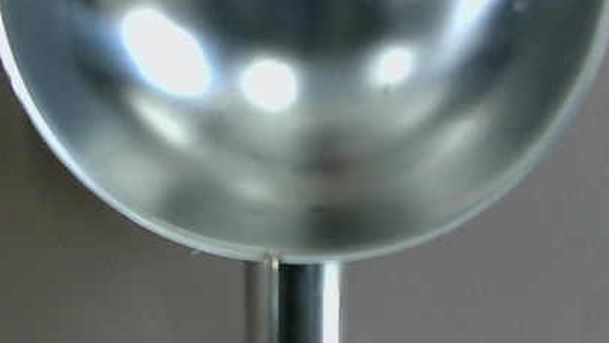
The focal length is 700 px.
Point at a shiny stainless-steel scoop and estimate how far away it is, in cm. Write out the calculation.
Location: (302, 3)
Edge pixels: (38, 127), (561, 127)
Apparent size = 561 - 38 = 523 px
True size ≈ 9.3 cm
Distance from the camera = focal length * true size / apparent size = 700 * 9.3 / 523 = 12.4 cm
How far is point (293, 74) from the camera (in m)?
0.135
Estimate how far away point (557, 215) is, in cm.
16.3
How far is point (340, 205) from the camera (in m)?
0.126
